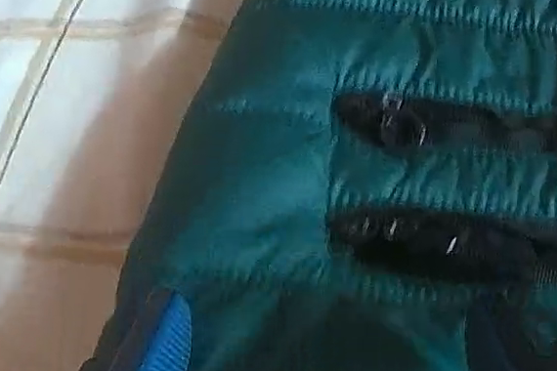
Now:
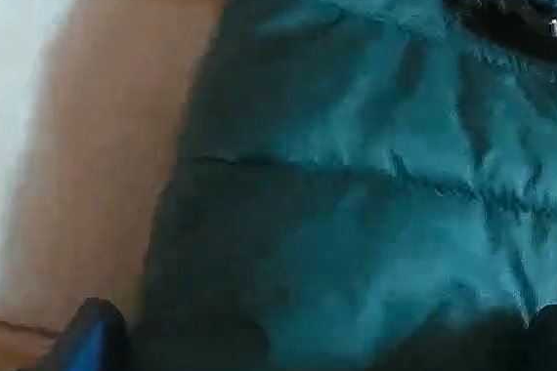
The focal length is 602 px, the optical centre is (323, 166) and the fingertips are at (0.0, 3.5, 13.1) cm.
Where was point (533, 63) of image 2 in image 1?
[434, 289]
